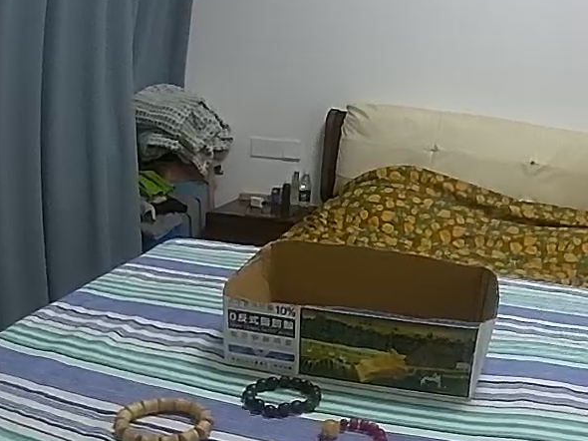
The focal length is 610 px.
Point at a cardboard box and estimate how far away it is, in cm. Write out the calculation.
Location: (305, 308)
Endpoints: (224, 298), (491, 333)
Size in the image = sqrt((491 - 224)**2 + (333 - 298)**2) = 269 px
Real size ~ 28.1 cm
Distance = focal length * real size / size in the image = 610 * 28.1 / 269 = 63.7 cm
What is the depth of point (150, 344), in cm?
67.4
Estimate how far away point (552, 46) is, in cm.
255.2
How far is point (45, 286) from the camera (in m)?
1.880
